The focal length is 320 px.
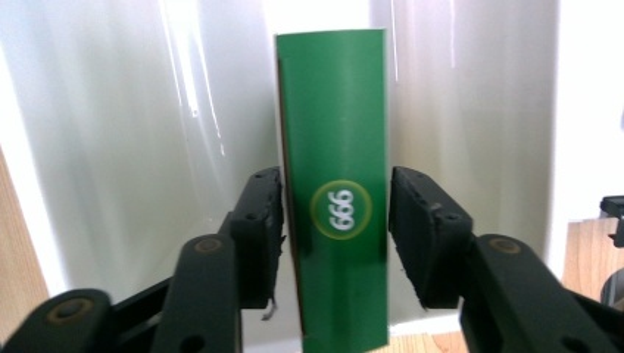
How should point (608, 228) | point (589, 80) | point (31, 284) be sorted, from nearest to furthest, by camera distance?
point (589, 80) → point (31, 284) → point (608, 228)

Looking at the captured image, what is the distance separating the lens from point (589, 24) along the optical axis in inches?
7.79

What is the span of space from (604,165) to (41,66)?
315 mm

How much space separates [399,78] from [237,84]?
4.34 inches

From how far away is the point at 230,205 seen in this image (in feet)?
0.760

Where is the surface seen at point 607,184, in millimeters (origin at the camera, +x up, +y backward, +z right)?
(-6, -220, 205)

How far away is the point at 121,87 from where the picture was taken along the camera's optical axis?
0.189 meters

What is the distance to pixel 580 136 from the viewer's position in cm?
21.2

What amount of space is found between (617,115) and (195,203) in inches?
11.53

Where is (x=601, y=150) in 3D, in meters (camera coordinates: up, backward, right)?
(0.017, -0.215, 0.196)

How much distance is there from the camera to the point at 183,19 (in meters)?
0.205

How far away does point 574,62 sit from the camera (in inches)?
7.93

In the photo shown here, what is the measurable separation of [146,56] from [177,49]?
2.0 cm

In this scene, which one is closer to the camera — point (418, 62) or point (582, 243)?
point (418, 62)

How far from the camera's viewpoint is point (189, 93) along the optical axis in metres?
0.214

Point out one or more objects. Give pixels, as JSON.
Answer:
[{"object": "white bin", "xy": [133, 147]}, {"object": "green carton", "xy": [331, 111]}]

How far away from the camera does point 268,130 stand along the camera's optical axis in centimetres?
22.3

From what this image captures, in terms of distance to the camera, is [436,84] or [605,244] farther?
[605,244]
